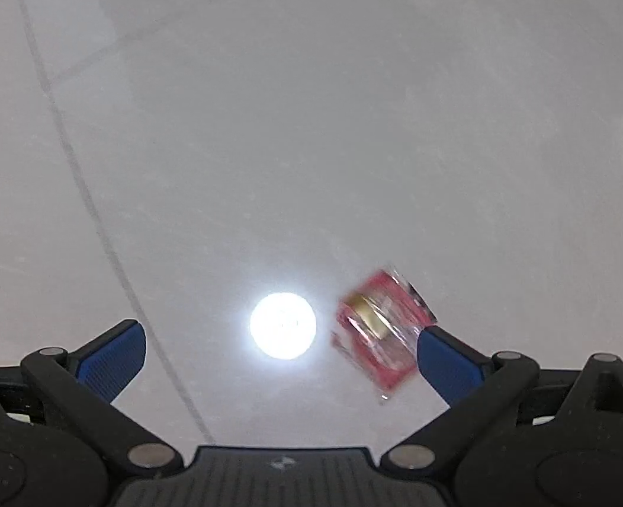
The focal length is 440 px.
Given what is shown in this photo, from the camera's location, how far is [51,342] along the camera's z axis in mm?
309

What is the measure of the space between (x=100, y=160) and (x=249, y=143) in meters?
0.14

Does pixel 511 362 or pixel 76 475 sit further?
pixel 511 362

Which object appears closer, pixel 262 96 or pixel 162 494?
pixel 162 494

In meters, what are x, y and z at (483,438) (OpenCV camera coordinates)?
(0.030, 0.032, 0.067)

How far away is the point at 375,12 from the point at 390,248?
0.987 feet

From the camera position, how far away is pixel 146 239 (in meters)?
0.34

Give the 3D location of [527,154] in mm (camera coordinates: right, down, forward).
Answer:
(209, -92, 381)

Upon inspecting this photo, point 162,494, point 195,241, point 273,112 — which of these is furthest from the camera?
point 273,112

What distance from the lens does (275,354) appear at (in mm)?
310

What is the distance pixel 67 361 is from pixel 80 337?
25.8 cm

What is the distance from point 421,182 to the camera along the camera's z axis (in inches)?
14.44

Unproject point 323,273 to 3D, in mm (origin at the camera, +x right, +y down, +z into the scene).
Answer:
(9, 15, 334)

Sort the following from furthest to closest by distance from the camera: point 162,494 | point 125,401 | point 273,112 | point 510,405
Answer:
1. point 273,112
2. point 125,401
3. point 510,405
4. point 162,494

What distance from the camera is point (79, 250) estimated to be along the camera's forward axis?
0.34 meters

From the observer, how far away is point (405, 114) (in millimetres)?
396

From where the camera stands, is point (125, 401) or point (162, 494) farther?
point (125, 401)

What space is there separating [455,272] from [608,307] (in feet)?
0.50

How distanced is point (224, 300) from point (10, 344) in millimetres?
194

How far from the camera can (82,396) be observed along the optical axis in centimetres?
7.1

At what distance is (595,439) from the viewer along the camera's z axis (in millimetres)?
56

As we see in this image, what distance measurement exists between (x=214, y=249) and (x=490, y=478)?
1.012 feet

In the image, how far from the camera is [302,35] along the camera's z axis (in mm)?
441
